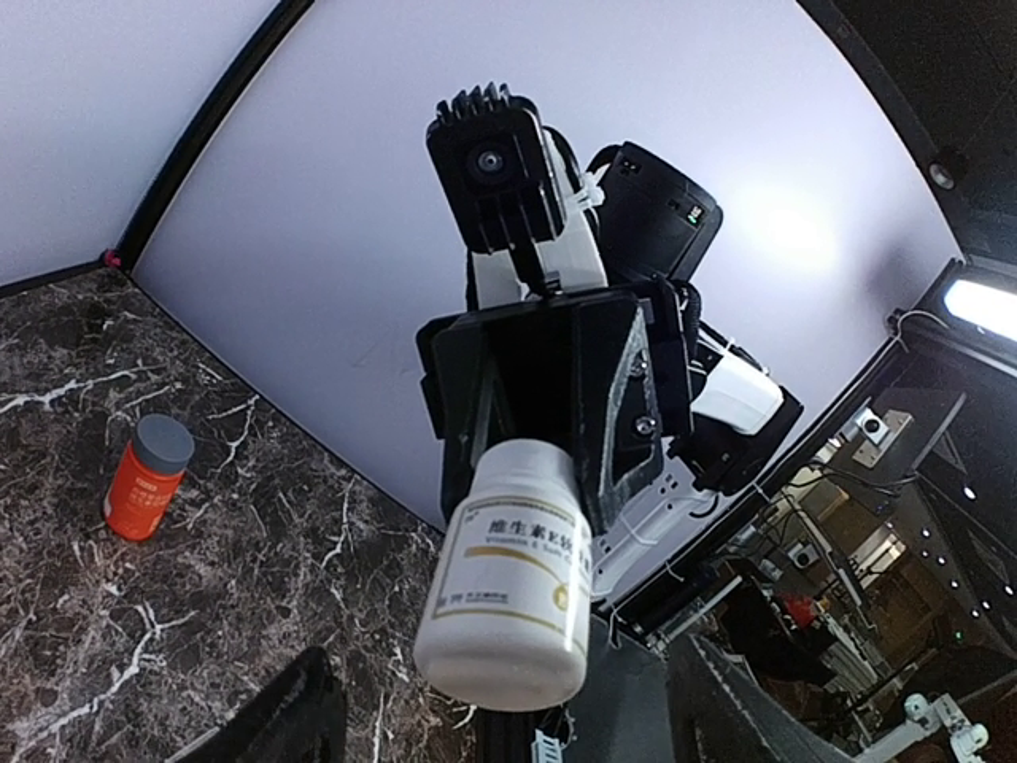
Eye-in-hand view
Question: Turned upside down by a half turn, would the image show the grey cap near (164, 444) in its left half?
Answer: No.

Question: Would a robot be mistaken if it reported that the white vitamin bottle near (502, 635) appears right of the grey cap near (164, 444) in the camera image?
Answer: No.

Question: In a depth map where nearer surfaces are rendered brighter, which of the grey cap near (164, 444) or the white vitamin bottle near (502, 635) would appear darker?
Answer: The grey cap.

